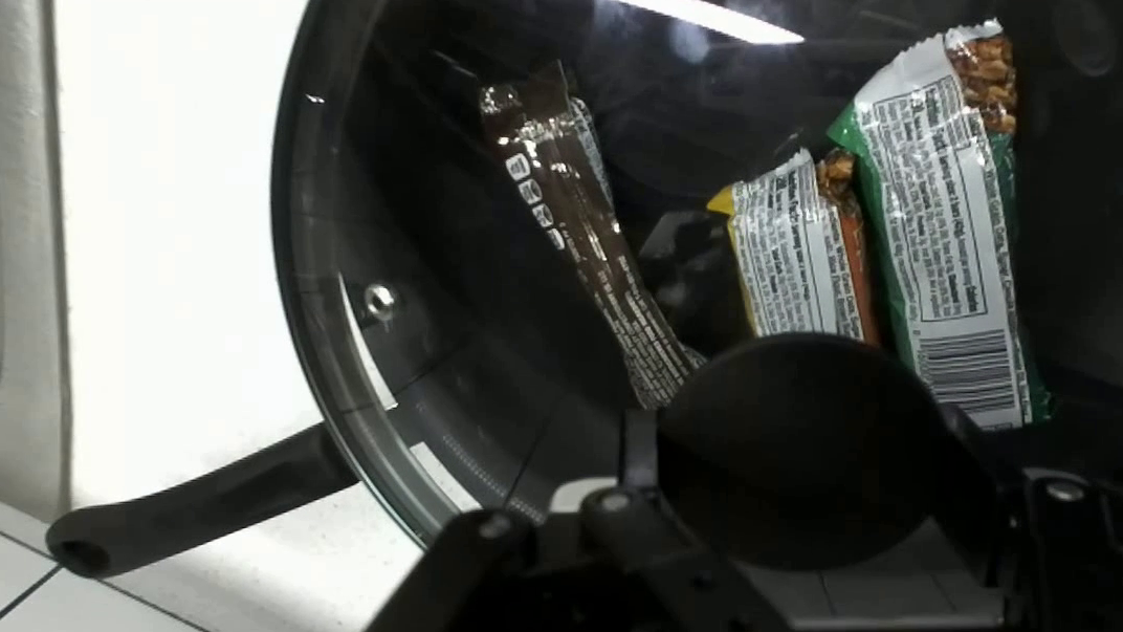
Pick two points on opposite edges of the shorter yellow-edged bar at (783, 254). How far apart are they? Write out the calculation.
Physical span ≈ 3.9 cm
Edges: (738, 261), (864, 244)
Span in pixels = √((864 − 738)² + (261 − 244)²) = 127 px
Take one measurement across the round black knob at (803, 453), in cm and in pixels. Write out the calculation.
Physical span ≈ 5.1 cm
Edges: (736, 349), (869, 556)
Span in pixels = √((869 − 736)² + (556 − 349)²) = 246 px
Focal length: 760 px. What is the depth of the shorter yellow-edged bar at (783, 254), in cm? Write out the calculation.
Depth = focal length × physical span / span in pixels = 760 × 3.9 / 127 = 23.3 cm
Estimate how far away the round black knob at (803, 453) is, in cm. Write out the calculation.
Depth = focal length × physical span / span in pixels = 760 × 5.1 / 246 = 15.8 cm
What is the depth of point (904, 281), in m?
0.236
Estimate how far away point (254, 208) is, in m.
0.316
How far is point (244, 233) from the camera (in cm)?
32.3
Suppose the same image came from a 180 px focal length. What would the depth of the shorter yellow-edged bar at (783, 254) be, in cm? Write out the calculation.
Depth = focal length × physical span / span in pixels = 180 × 3.9 / 127 = 5.5 cm
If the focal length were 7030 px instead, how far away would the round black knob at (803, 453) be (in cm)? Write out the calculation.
Depth = focal length × physical span / span in pixels = 7030 × 5.1 / 246 = 145.7 cm
